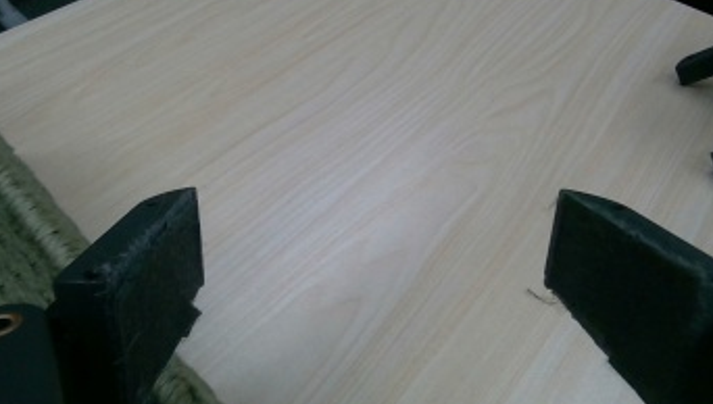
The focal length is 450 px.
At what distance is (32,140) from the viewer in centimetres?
29.6

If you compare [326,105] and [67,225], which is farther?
[326,105]

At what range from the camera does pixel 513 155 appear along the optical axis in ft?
1.069

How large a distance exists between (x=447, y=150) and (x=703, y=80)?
0.253m

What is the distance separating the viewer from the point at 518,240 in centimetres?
28.6

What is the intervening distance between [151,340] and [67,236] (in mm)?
82

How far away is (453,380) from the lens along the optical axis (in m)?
0.236

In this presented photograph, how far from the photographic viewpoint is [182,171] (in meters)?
0.292

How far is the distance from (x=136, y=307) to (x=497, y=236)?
0.818 feet

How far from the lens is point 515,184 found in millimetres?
311

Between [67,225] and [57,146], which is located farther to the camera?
[57,146]

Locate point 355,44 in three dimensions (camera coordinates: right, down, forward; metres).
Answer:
(-0.001, -0.134, 0.381)

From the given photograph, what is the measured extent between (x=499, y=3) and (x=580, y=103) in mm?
139

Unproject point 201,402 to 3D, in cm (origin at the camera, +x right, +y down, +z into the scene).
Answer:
(-3.8, 4.8, 10.9)

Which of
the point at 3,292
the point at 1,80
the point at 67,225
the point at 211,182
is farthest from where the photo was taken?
the point at 1,80

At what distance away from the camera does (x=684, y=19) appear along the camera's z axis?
1.459 ft

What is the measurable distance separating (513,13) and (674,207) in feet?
0.736

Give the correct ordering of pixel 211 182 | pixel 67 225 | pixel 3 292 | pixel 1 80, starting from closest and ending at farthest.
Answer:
pixel 67 225
pixel 3 292
pixel 211 182
pixel 1 80

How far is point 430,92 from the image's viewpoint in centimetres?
35.4

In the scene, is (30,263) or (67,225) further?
(30,263)

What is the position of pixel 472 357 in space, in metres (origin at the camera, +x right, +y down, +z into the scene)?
(0.061, 0.082, 0.244)

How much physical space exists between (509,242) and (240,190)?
172mm

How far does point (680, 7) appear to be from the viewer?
1.501 ft
